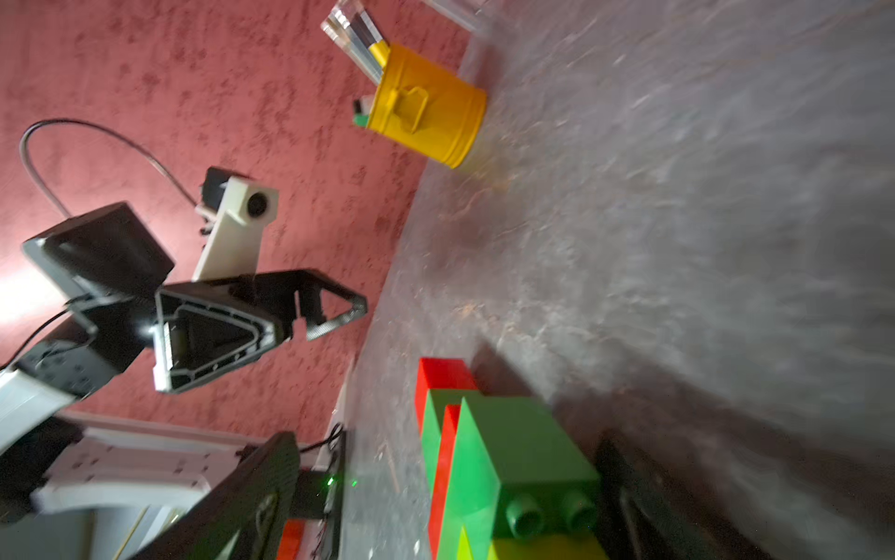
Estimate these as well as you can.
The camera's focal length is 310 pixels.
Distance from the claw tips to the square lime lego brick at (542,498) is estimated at 29 millimetres.
